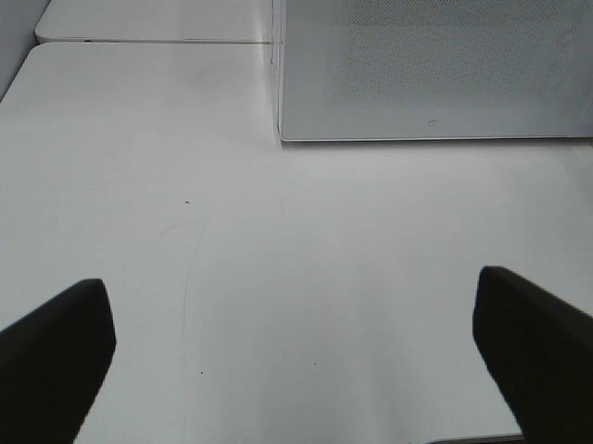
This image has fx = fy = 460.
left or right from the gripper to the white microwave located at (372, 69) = right
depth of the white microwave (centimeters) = 47
